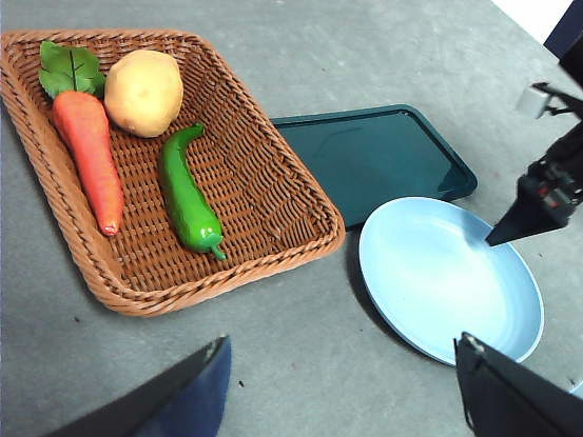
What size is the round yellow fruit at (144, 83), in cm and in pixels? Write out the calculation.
True span ≈ 7.9 cm
Opposite edges: (136, 135), (150, 51)
Apparent span = √((150 − 136)² + (135 − 51)²) = 85 px
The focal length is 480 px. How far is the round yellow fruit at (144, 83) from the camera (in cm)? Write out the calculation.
Depth = focal length × true span / apparent span = 480 × 7.9 / 85 = 44.6 cm
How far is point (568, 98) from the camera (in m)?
0.410
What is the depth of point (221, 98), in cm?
46.9
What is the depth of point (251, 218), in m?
0.437
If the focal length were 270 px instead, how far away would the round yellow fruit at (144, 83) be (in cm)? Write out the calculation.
Depth = focal length × true span / apparent span = 270 × 7.9 / 85 = 25.1 cm
